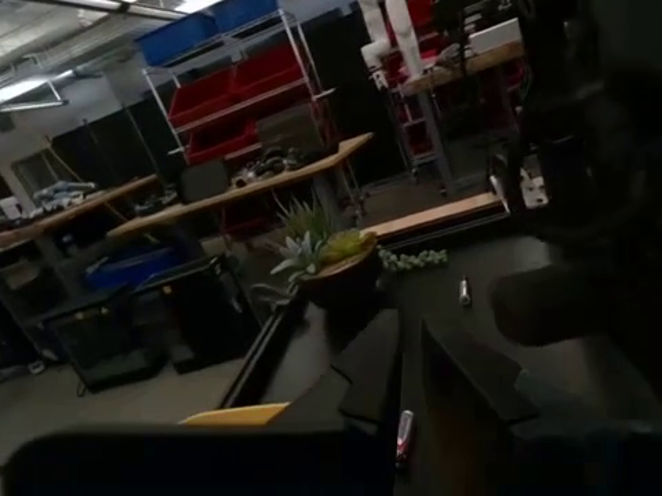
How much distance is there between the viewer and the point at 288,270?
1.570ft

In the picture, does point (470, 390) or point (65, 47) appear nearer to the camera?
point (470, 390)

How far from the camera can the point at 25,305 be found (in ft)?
10.505

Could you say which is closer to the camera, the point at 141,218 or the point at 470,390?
the point at 470,390

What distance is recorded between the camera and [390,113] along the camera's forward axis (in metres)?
3.388

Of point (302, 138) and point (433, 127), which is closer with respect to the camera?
point (433, 127)

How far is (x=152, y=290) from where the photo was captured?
7.781 ft

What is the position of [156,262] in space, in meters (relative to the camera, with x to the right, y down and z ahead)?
(-1.122, 0.094, 2.982)

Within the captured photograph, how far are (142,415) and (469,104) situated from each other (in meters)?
2.534

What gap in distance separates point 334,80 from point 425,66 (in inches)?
46.59

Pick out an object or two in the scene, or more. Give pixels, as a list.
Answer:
- small whitish battery (402, 440)

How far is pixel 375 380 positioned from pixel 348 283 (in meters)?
0.407

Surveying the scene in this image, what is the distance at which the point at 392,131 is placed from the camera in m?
3.439

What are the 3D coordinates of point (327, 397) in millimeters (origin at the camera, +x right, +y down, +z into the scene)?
(0, 21, 64)

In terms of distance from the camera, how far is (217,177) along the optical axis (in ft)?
9.016

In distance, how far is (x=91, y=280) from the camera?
10.030 feet

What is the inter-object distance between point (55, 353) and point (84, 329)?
91.5 cm

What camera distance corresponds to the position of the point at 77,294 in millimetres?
3061
